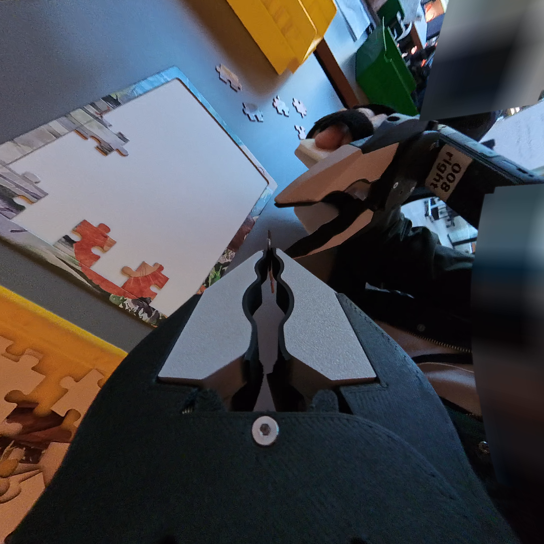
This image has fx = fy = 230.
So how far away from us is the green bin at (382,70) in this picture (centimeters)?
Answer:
71.5 cm
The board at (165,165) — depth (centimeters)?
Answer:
27.4 cm
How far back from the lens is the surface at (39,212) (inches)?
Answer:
7.6 in
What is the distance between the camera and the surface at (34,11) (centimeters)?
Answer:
22.0 cm
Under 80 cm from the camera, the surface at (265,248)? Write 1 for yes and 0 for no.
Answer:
1
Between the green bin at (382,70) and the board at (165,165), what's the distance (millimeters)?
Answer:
820 mm
